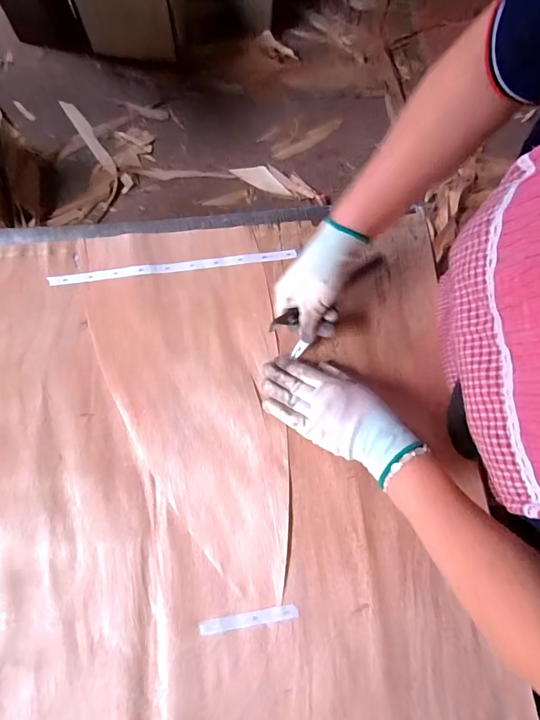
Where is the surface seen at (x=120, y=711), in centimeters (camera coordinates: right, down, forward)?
(-14.7, 34.3, 37.6)

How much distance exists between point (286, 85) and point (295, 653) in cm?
202.7

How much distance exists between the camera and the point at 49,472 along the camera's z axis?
43.8 centimetres

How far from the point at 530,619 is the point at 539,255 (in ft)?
0.833

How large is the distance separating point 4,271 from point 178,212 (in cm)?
113.8

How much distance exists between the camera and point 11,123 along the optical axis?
1594mm

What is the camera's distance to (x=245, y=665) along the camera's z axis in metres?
0.393

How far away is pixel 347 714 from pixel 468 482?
280 millimetres

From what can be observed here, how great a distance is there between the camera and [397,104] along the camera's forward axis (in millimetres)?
1856

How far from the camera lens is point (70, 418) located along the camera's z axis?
1.490 ft

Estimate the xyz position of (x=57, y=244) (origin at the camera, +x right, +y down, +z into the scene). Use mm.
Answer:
(-293, -158, 527)

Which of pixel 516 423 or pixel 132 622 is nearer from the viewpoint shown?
pixel 516 423

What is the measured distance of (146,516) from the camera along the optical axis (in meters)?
0.425

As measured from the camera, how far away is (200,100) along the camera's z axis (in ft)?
5.768

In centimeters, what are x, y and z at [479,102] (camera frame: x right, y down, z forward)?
(18.6, -22.8, 33.9)

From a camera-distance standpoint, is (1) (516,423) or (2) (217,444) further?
(2) (217,444)

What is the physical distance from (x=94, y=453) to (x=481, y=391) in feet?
1.319

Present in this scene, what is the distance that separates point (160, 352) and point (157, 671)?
0.336 meters

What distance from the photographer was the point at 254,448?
1.472 ft

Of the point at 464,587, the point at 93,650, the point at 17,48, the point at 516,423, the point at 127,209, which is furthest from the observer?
the point at 17,48

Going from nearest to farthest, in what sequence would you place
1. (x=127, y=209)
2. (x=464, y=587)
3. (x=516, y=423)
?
(x=516, y=423) < (x=464, y=587) < (x=127, y=209)

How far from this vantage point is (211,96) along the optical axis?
1755 millimetres
